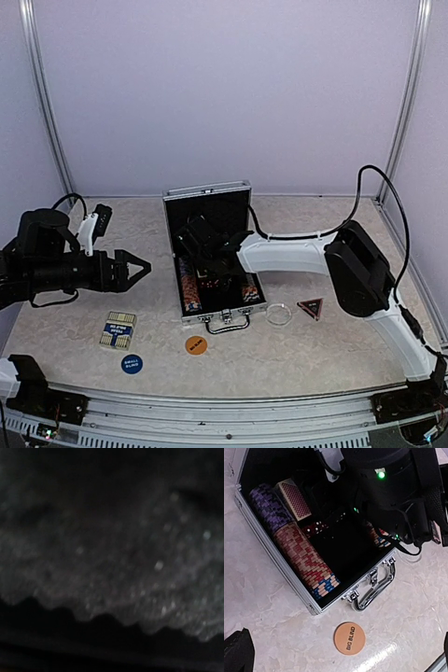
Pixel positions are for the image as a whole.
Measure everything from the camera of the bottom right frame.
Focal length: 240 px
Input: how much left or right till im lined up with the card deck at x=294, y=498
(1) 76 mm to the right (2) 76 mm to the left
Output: 2
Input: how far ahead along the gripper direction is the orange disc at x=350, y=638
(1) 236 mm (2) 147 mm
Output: 2
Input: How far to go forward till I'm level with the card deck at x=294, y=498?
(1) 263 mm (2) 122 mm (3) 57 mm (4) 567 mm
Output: 1
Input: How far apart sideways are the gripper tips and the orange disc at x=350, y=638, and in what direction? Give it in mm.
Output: 6 mm to the right
